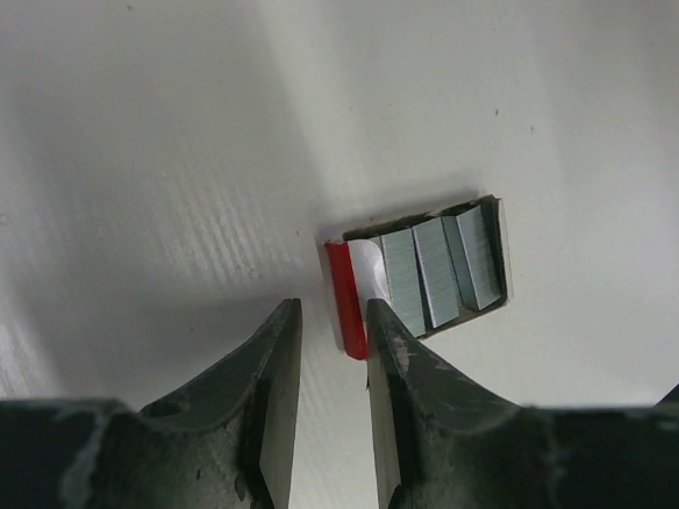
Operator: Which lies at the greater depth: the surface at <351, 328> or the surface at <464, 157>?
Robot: The surface at <464, 157>
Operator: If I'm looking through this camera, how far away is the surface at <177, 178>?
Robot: 13.3 centimetres
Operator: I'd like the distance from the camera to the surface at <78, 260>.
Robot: 12.3 centimetres
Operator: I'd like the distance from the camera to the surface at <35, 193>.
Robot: 11.7 centimetres
